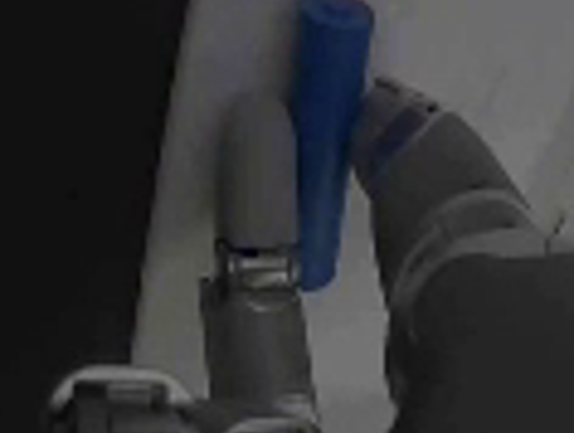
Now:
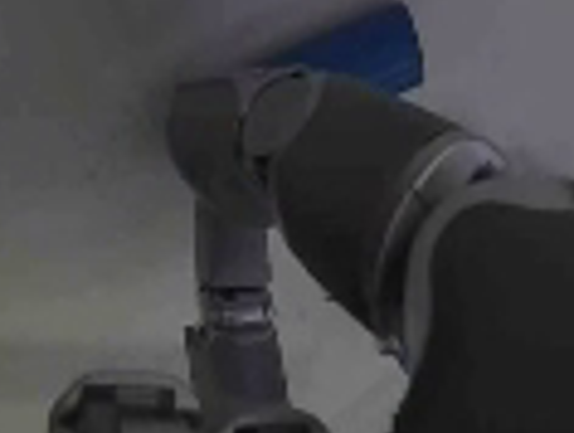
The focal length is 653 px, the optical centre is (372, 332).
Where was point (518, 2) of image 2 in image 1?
out of view
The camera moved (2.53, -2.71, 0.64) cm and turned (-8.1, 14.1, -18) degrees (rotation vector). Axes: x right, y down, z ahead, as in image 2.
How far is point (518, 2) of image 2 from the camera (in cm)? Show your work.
Match in image 1: out of view, so can't triangulate
Depth: about 14.7 cm
